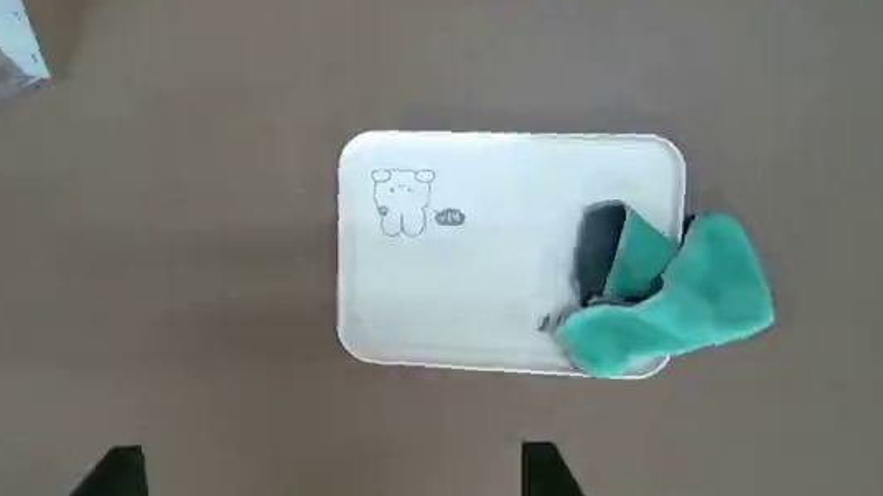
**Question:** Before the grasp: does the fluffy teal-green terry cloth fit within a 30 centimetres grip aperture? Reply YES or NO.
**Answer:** YES

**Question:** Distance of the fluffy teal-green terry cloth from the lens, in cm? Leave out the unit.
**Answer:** 52.6

